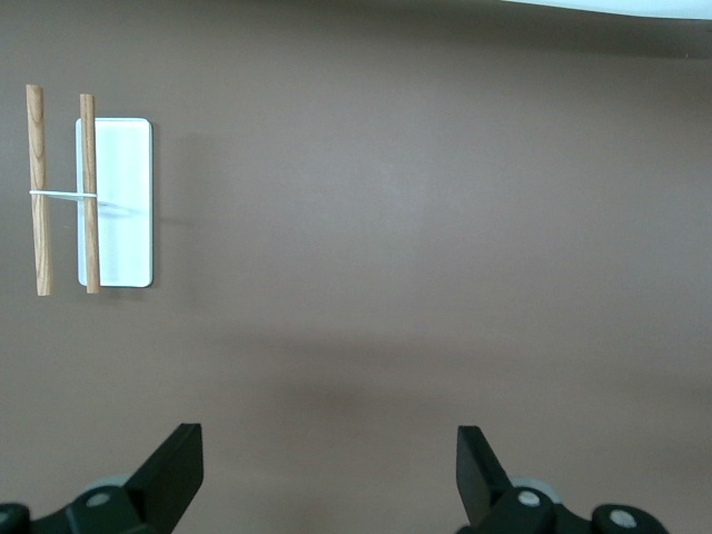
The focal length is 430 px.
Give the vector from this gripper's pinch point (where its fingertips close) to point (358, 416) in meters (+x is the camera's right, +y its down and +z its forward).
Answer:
(0.009, 0.147, 0.458)

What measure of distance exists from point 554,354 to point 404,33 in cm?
49.4

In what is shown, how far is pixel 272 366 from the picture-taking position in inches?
24.47

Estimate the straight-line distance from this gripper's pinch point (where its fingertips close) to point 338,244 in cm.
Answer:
45.6

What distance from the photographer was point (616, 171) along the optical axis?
23.29 inches

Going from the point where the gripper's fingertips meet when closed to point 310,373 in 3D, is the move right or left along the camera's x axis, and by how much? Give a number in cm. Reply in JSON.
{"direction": "left", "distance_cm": 6.0}

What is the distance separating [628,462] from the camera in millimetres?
615

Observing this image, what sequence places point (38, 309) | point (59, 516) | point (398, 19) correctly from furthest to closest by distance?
point (38, 309) > point (398, 19) > point (59, 516)

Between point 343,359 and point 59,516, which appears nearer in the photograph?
point 59,516

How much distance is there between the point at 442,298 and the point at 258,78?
0.401 metres

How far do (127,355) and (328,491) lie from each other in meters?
0.356

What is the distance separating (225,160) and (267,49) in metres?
0.164

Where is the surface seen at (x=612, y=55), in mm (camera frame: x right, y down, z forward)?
(344, -295, 582)

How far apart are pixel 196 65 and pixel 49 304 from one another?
40.6 centimetres

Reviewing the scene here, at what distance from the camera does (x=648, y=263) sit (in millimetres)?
598

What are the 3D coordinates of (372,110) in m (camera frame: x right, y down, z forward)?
(0.017, -0.223, 0.596)

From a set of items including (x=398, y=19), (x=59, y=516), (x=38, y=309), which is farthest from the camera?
(x=38, y=309)

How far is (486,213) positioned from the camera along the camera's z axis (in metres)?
0.600

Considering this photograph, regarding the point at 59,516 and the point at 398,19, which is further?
the point at 398,19

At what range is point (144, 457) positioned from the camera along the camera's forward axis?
63.5 centimetres

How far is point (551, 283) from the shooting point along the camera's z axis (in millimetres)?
603

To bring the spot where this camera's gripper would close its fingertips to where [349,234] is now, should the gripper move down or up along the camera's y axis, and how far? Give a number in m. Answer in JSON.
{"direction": "up", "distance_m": 0.115}

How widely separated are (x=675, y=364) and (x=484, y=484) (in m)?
0.646

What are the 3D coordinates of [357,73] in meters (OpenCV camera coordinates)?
(-0.003, -0.273, 0.593)

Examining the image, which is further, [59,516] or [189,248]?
[189,248]

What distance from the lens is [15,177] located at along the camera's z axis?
615 millimetres

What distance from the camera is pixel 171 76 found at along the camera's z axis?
600 mm
